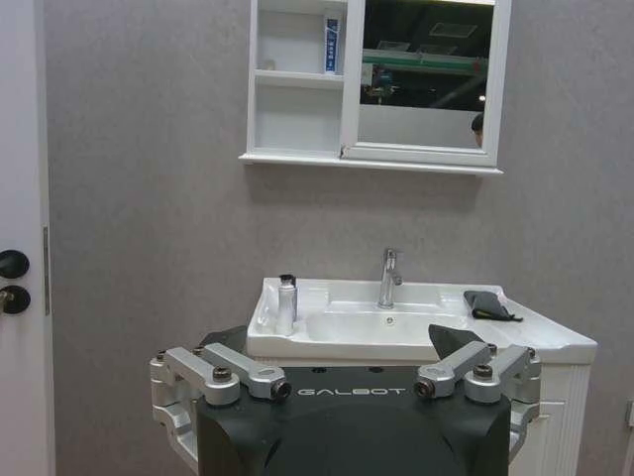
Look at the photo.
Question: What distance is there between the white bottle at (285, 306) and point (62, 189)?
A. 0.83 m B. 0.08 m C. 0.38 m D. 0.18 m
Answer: A. 0.83 m

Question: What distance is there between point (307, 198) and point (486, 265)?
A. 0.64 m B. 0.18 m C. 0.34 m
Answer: A. 0.64 m

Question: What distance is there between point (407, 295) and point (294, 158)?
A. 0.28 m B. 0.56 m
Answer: B. 0.56 m

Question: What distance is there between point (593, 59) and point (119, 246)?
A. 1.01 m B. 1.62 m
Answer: B. 1.62 m

